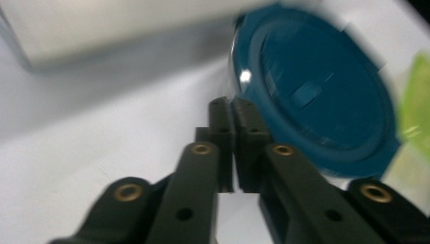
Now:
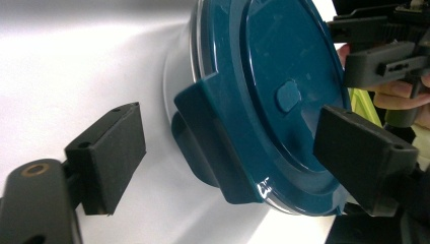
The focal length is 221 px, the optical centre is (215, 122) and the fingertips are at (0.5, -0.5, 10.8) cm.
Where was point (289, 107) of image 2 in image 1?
[307, 101]
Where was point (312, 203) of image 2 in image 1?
[345, 167]
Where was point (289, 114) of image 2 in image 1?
[307, 106]
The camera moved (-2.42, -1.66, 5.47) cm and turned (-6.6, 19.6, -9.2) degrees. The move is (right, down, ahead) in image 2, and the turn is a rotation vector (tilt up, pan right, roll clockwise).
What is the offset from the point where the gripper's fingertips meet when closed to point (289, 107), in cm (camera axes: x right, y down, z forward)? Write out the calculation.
Same point in image 1: (307, 101)
Lens distortion: small
Corrected for the turn = (307, 101) rotated by (6.6, -19.6, 9.2) degrees = (231, 86)
Disparity in x = 231 - 289 = -58 px
Pixels from centre = 231 - 215 = 16 px
Depth = (focal length * move right - pixels from centre * move ahead) / disparity = (221 * (-2.42) - 16 * 5.47) / (-58) = (-534.82 - 87.52) / (-58) = -622.34 / (-58) = 10.7 cm
Right of the camera = (x - centre x) * depth / focal length = (289 - 215) * 10.7 / 221 = 3.6 cm
Down from the camera = (y - centre y) * depth / focal length = (107 - 122) * 10.7 / 221 = -0.7 cm
From the fingertips = (right, down, depth) - fingertips = (3.6, -0.7, 10.7) - (0.5, -0.5, 10.8) = (3.1, -0.2, -0.1) cm
Between the fingers? maybe
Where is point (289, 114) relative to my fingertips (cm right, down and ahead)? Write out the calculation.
Same point in image 1: (307, 106)
Lens distortion: small
Corrected for the turn = (307, 106) rotated by (6.6, -19.6, 9.2) degrees = (231, 90)
Disparity in x = 231 - 289 = -58 px
Pixels from centre = 231 - 215 = 16 px
Depth = (focal length * move right - pixels from centre * move ahead) / disparity = (221 * (-2.42) - 16 * 5.47) / (-58) = (-534.82 - 87.52) / (-58) = -622.34 / (-58) = 10.7 cm
Right of the camera = (x - centre x) * depth / focal length = (289 - 215) * 10.7 / 221 = 3.6 cm
Down from the camera = (y - centre y) * depth / focal length = (114 - 122) * 10.7 / 221 = -0.4 cm
From the fingertips = (right, down, depth) - fingertips = (3.6, -0.4, 10.7) - (0.5, -0.5, 10.8) = (3.1, 0.1, -0.1) cm
Between the fingers? maybe
